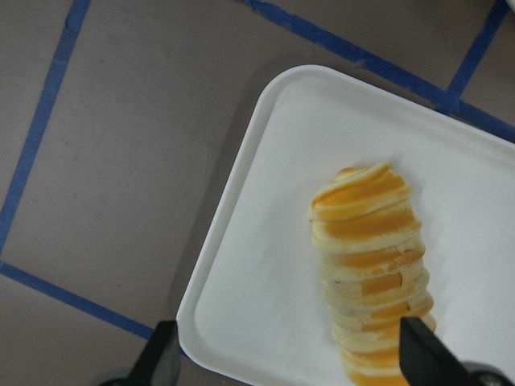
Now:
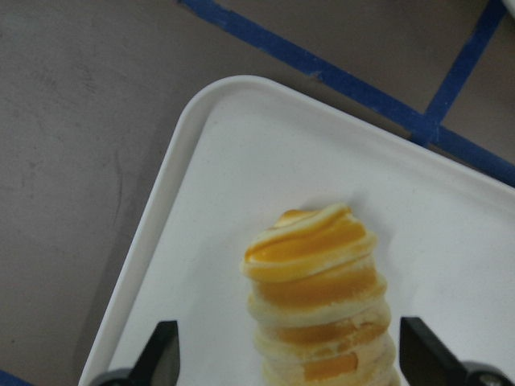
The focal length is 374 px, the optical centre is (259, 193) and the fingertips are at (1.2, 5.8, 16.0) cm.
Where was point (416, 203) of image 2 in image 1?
[441, 161]
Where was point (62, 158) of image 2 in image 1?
[160, 135]
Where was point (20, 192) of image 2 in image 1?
[128, 164]
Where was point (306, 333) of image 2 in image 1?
[364, 257]
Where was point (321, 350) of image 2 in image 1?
[375, 270]
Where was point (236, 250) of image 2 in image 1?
[299, 204]
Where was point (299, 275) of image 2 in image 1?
[358, 213]
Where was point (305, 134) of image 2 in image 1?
[354, 110]
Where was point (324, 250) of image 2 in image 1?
[376, 195]
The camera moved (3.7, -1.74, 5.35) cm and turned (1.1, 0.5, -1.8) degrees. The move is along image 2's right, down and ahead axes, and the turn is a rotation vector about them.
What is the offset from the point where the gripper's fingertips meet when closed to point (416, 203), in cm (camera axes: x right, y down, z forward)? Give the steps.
In image 1: (441, 161)
Lens distortion: small
Without the rotation = (441, 161) rotated by (-1.1, -0.5, 1.8) degrees = (438, 174)
Shift in y = 174 - 203 = -29 px
Pixels from centre = 174 - 193 = -19 px
Depth = (focal length · move down - pixels from centre · move ahead) / shift = (374 · (-1.74) - (-19) · 5.35) / (-29) = (-650.76 - (-101.65)) / (-29) = -549.11 / (-29) = 18.9 cm
Right of the camera = (x - centre x) · depth / focal length = (416 - 259) · 18.9 / 374 = 7.9 cm
Down from the camera = (y - centre y) · depth / focal length = (203 - 193) · 18.9 / 374 = 0.5 cm
Offset = (right, down, depth) - fingertips = (7.9, 0.5, 18.9) - (1.2, 5.8, 16.0) = (6.7, -5.3, 2.9) cm
Between the fingers? no
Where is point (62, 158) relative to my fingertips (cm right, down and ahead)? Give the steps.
In image 1: (160, 135)
Lens distortion: small
Without the rotation = (160, 135) rotated by (-1.1, -0.5, 1.8) degrees = (159, 139)
Shift in x = 159 - 62 = 97 px
Pixels from centre = 159 - 259 = -100 px
Depth = (focal length · move right - pixels from centre · move ahead) / shift = (374 · 3.7 - (-100) · 5.35) / 97 = (1383.8 - (-535)) / 97 = 1918.8 / 97 = 19.8 cm
Right of the camera = (x - centre x) · depth / focal length = (62 - 259) · 19.8 / 374 = -10.4 cm
Down from the camera = (y - centre y) · depth / focal length = (158 - 193) · 19.8 / 374 = -1.9 cm
Offset = (right, down, depth) - fingertips = (-10.4, -1.9, 19.8) - (1.2, 5.8, 16.0) = (-11.6, -7.7, 3.8) cm
Between the fingers? no
